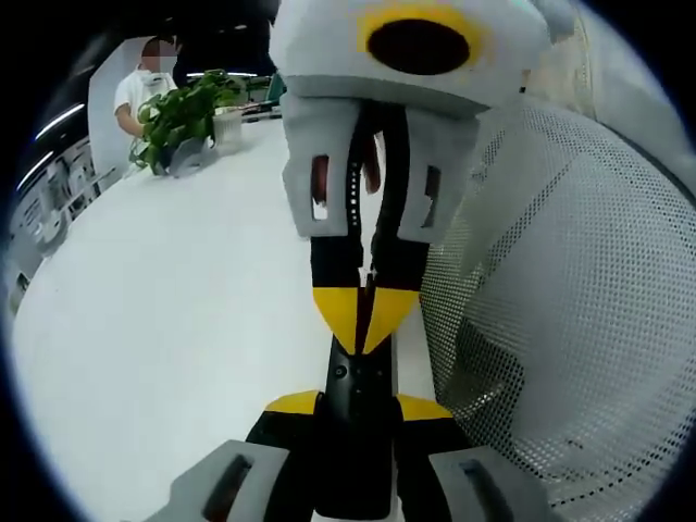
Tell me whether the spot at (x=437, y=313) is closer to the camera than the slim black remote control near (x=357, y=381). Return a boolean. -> False
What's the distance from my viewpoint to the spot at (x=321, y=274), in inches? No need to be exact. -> 4 in.
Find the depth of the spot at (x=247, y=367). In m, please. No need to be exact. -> 0.13 m.
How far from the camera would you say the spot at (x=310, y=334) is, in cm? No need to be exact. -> 15 cm.
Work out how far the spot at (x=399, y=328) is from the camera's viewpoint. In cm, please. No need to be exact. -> 16 cm.
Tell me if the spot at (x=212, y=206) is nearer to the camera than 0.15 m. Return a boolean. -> False
